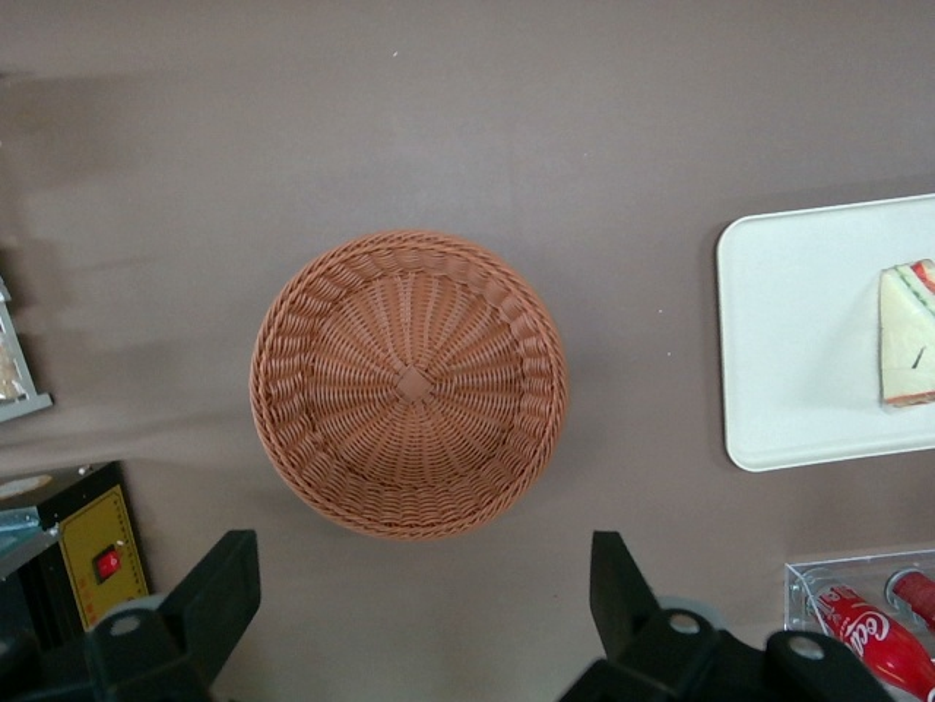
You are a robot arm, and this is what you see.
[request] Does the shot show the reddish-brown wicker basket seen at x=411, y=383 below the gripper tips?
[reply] No
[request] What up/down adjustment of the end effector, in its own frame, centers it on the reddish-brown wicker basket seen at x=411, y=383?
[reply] Down by 4.0 cm
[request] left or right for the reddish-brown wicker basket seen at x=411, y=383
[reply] Left
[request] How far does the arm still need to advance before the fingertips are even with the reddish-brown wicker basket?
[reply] 40.1 cm
